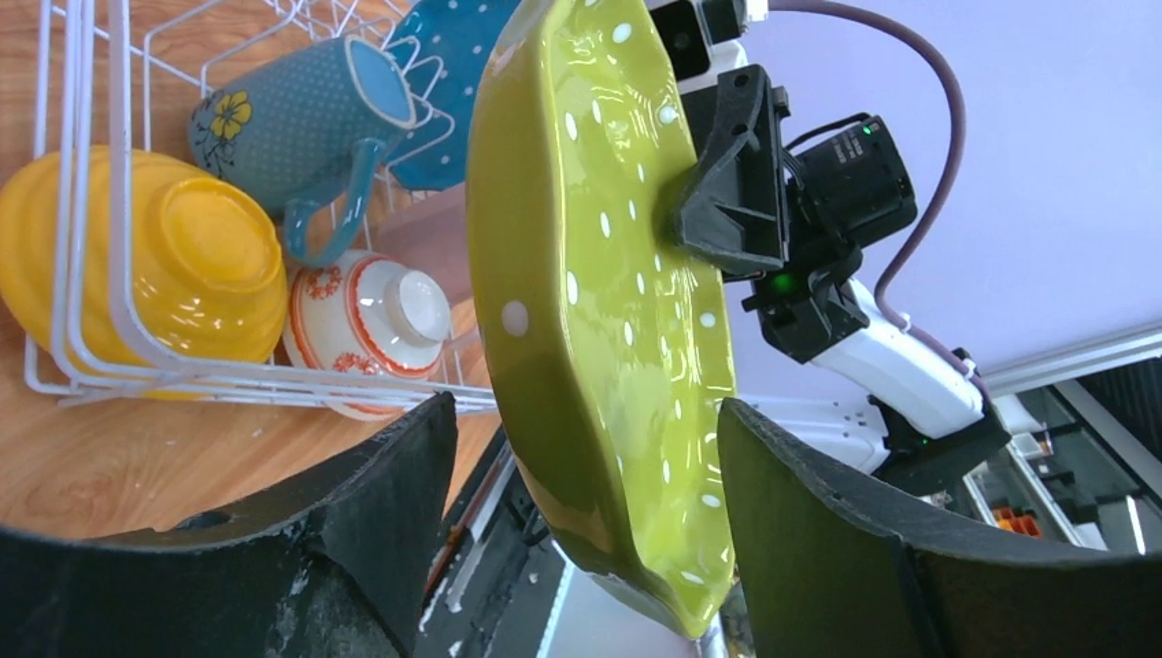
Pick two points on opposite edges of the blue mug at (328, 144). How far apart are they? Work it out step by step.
Actual size ≈ 8.4 cm
Opposite edges: (254, 70), (372, 187)
Size in the image = sqrt((372 - 254)^2 + (187 - 70)^2) = 166 px
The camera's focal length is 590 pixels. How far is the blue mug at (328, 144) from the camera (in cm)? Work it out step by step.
Depth = focal length * actual size / size in the image = 590 * 8.4 / 166 = 29.9 cm
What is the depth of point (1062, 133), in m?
0.659
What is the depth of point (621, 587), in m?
0.131
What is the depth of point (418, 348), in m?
0.360
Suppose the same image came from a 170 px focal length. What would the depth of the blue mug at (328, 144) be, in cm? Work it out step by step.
Depth = focal length * actual size / size in the image = 170 * 8.4 / 166 = 8.6 cm
